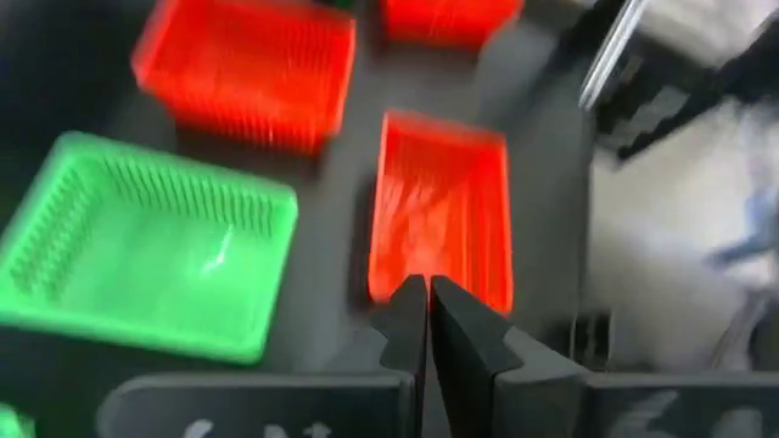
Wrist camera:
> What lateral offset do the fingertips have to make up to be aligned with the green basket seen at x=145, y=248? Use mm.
201 mm to the left
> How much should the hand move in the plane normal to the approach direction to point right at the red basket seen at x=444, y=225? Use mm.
38 mm to the right, then 75 mm down
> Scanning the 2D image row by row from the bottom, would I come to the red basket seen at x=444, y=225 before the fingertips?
no
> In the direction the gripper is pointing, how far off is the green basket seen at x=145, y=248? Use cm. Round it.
18 cm
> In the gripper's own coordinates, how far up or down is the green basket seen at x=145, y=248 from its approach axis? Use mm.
66 mm down
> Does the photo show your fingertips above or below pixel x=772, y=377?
above
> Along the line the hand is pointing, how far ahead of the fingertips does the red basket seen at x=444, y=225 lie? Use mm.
253 mm
